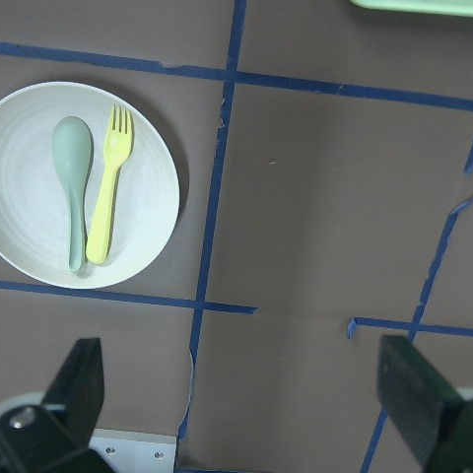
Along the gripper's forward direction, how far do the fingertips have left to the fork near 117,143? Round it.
roughly 28 centimetres
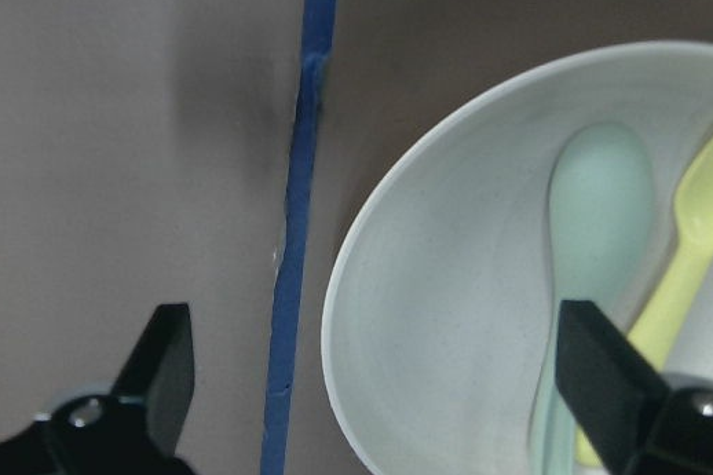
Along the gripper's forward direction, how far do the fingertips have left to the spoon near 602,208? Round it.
roughly 6 centimetres
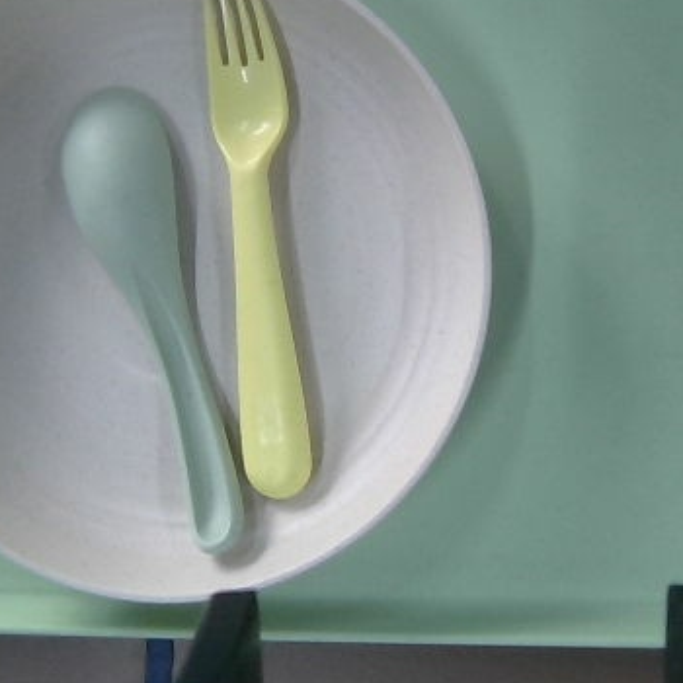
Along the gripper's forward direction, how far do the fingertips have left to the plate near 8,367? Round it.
roughly 14 centimetres
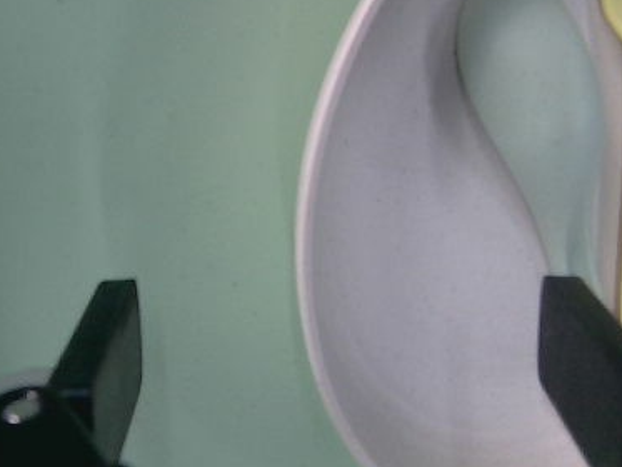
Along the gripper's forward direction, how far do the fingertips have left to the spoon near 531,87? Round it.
roughly 5 centimetres
